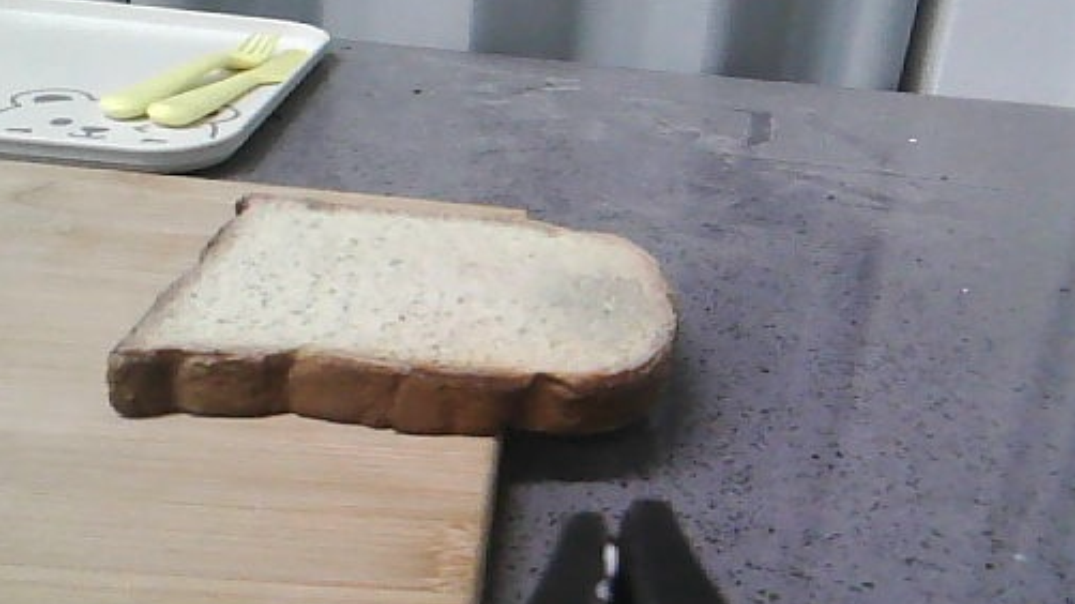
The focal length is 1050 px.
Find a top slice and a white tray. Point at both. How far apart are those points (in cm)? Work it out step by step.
Top slice: pixel (384, 318), depth: about 28.0 cm
White tray: pixel (22, 65), depth: about 55.8 cm
Difference across the image: about 27.8 cm
Depth difference = 55.8 - 28.0 = 27.8 cm
Straight-line distance = sqrt(difference across the image^2 + depth difference^2) = sqrt(27.8^2 + 27.8^2) = 39.3 cm
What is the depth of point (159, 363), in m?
0.252
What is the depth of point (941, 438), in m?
0.319
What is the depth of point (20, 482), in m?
0.230
